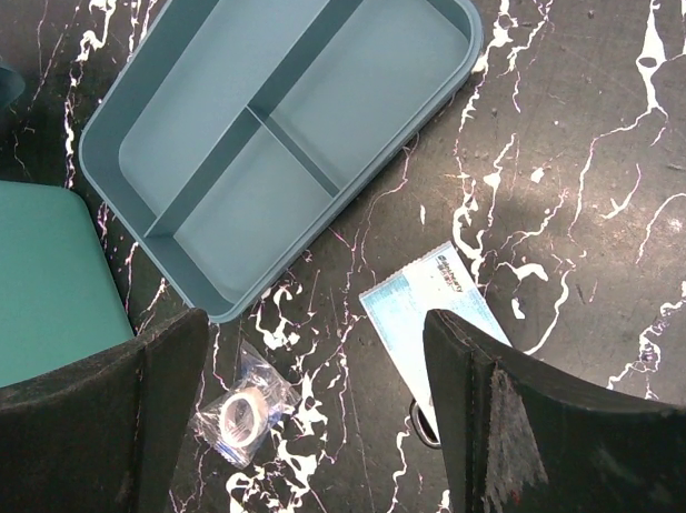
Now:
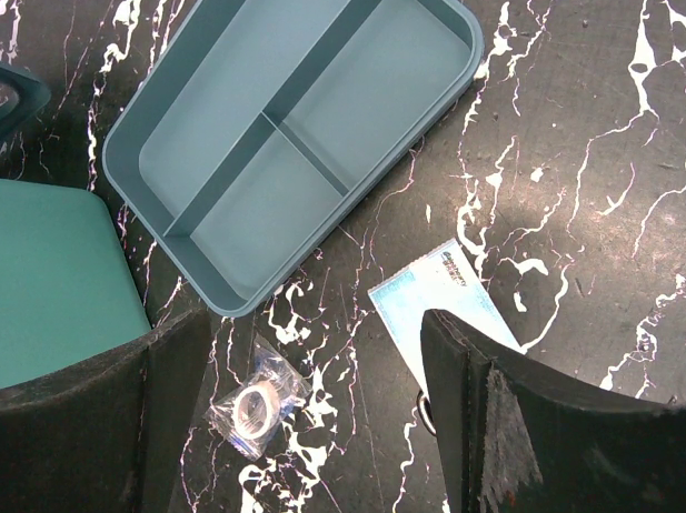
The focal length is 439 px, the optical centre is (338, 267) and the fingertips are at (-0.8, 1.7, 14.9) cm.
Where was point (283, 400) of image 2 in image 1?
[271, 407]
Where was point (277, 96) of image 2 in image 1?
[263, 89]
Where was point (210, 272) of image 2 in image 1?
[194, 274]
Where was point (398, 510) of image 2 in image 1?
out of view
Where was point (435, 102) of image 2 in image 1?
[431, 97]
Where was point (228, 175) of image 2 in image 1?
[212, 173]
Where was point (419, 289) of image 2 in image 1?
[413, 294]
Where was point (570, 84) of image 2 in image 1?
[574, 79]
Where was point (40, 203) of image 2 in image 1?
[15, 202]
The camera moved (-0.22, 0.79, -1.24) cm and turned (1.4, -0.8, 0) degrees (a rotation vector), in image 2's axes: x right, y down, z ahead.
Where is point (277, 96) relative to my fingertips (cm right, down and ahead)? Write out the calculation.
Match in image 1: (263, 89)
Lens distortion: small
Without the rotation = (263, 89) rotated by (-1.4, 0.8, 0) degrees = (270, 102)
Parallax in x = 270 - 277 = -7 px, too small to triangulate
Depth: about 25.3 cm
Right of the camera = (x - centre x) * depth / focal length = (277 - 338) * 25.3 / 439 = -3.5 cm
Down from the camera = (y - centre y) * depth / focal length = (96 - 267) * 25.3 / 439 = -9.9 cm
From the fingertips = (right, down, depth) - fingertips = (-3.5, -9.9, 25.3) - (-0.8, 1.7, 14.9) = (-2.7, -11.6, 10.4) cm
Between the fingers? no
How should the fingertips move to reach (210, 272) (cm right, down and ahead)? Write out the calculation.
Match in image 1: (194, 274)
Lens distortion: small
Without the rotation = (194, 274) rotated by (-1.4, 0.8, 0) degrees = (201, 285)
Parallax in y = 285 - 272 = 13 px
Pixels from centre = 285 - 267 = 18 px
Depth = (focal length * move down - pixels from centre * move ahead) / parallax = (439 * 0.79 - 18 * (-1.24)) / 13 = (346.81 - (-22.32)) / 13 = 369.13 / 13 = 28.4 cm
Right of the camera = (x - centre x) * depth / focal length = (210 - 338) * 28.4 / 439 = -8.3 cm
Down from the camera = (y - centre y) * depth / focal length = (272 - 267) * 28.4 / 439 = 0.3 cm
From the fingertips = (right, down, depth) - fingertips = (-8.3, 0.3, 28.4) - (-0.8, 1.7, 14.9) = (-7.5, -1.4, 13.5) cm
Between the fingers? no
